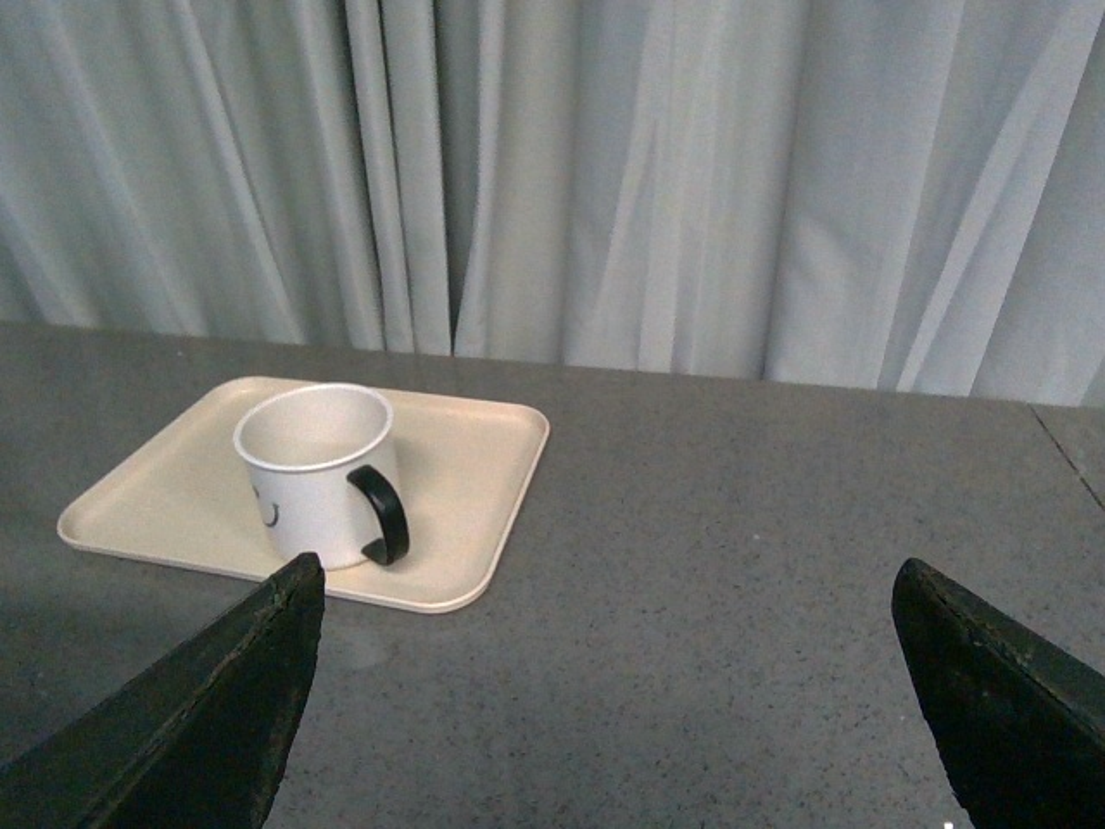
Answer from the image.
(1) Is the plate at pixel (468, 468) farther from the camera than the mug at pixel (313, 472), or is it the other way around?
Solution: plate
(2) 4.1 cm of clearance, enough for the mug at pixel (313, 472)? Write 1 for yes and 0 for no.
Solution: 0
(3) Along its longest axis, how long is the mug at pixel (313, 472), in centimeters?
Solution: 12.0
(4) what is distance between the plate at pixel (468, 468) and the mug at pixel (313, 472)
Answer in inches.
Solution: 6.2
